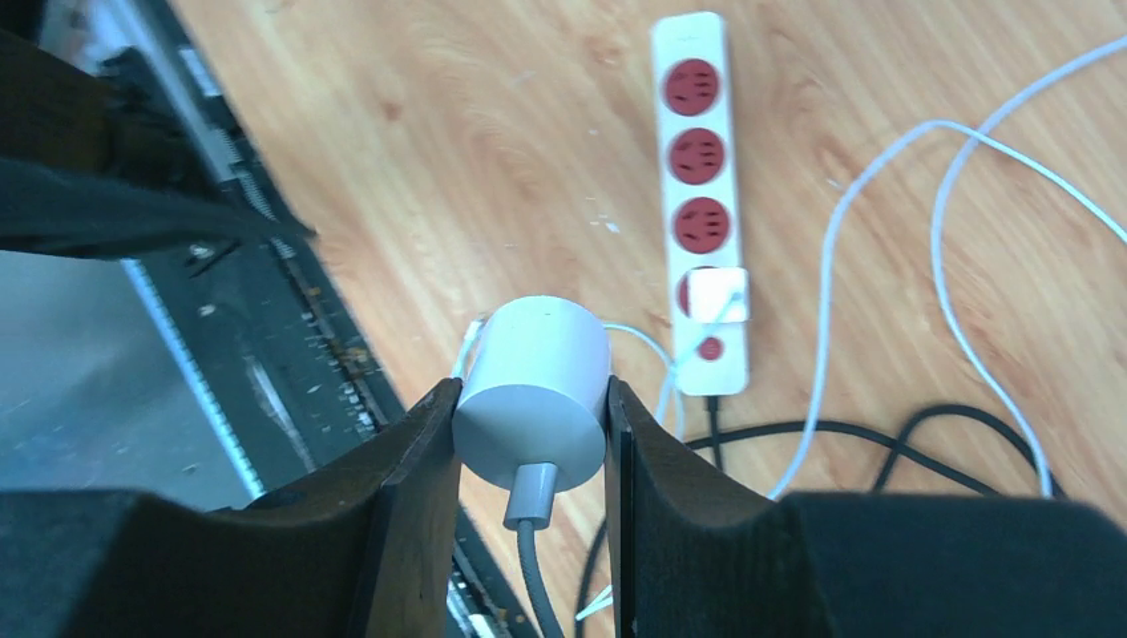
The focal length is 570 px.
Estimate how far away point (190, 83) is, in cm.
48.6
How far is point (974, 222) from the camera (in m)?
0.36
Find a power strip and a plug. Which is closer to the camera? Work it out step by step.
Power strip: pixel (701, 200), depth ~ 37.0 cm
Plug: pixel (533, 379), depth ~ 11.8 cm
Comparison: 11.8 < 37.0
Answer: plug
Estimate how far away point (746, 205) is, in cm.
39.3
